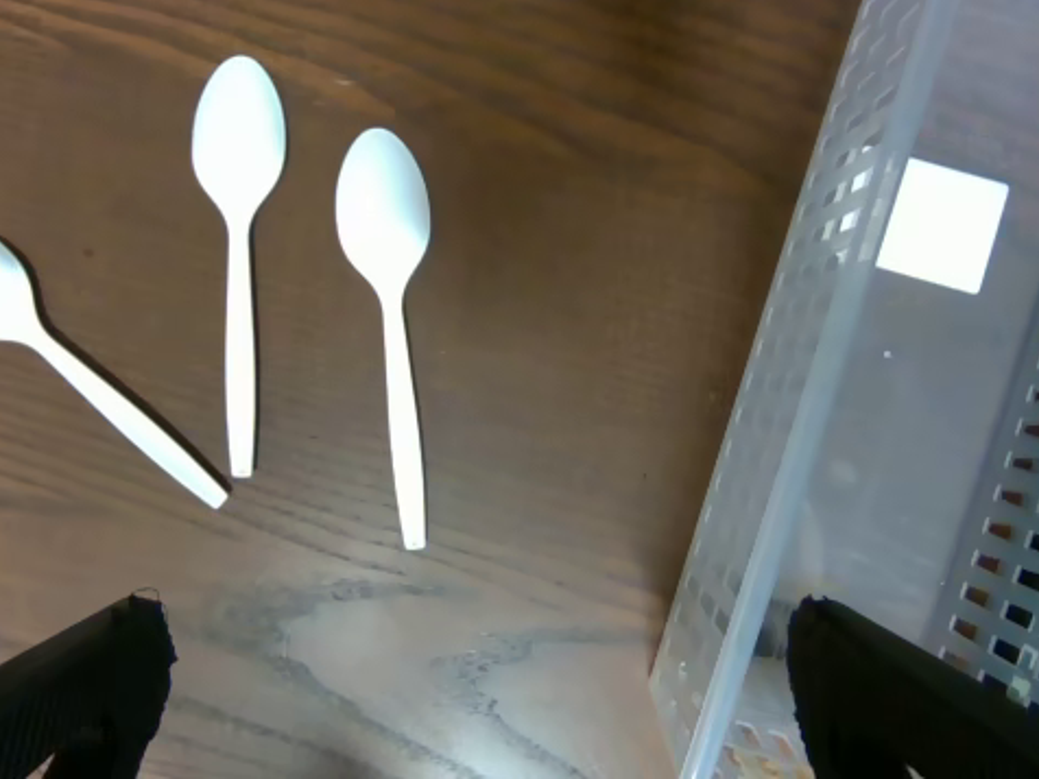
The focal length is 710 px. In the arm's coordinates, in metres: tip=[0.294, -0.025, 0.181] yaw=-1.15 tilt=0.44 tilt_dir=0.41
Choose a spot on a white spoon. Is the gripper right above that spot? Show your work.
White spoon: pixel (239, 121)
Where the gripper would land: (465, 464)
Gap right in the image: about -0.091 m
Gap up in the image: about 0.136 m
Image right, in the arm's axes = (cos(yaw), sin(yaw)) = (cos(-1.15), sin(-1.15)) = (0.408, -0.913)
Image up, in the arm's axes = (-sin(yaw), cos(yaw)) = (0.913, 0.408)
Move = gap right * image right + gap up * image up = -0.091 * (0.408, -0.913) + 0.136 * (0.913, 0.408) = (0.087, 0.139) m
New position = tip + move = (0.294, -0.025) + (0.087, 0.139) = (0.381, 0.114) m
Distance to move = sqrt(0.087^2 + 0.139^2) = 0.164 m
Lined up (within 0.02 m)? 0.164 >= 0.02, so no
